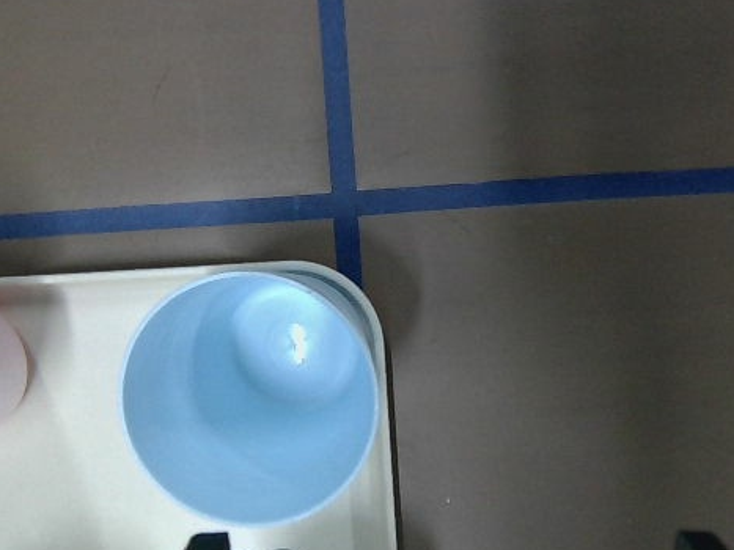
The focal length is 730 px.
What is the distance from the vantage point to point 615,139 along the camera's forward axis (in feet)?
0.92

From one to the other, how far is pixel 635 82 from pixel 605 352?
10.7cm

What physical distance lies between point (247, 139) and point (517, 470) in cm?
17.3

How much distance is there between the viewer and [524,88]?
0.922ft

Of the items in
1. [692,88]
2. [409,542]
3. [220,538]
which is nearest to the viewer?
[220,538]

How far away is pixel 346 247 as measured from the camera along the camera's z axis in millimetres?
293

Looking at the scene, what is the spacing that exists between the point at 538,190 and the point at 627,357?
0.08 metres

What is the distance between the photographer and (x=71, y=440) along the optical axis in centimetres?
30.7

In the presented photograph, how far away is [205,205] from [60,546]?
157 mm

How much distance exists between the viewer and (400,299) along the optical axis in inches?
11.55

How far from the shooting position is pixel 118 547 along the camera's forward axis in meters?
0.31

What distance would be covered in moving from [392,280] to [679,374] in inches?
4.82

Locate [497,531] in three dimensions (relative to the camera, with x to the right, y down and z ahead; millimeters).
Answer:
(54, 107, 301)

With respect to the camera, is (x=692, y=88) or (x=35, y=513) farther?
(x=35, y=513)

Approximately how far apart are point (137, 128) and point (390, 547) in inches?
7.76

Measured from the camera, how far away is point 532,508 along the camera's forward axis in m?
0.30

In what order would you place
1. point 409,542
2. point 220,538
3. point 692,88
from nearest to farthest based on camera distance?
point 220,538, point 692,88, point 409,542

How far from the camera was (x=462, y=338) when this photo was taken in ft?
0.96

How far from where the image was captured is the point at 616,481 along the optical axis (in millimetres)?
295

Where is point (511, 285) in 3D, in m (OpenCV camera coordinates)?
(0.058, 0.004, 0.289)

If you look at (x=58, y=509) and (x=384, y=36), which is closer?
(x=384, y=36)

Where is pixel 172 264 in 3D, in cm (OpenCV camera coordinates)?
(-7.9, -0.4, 29.9)
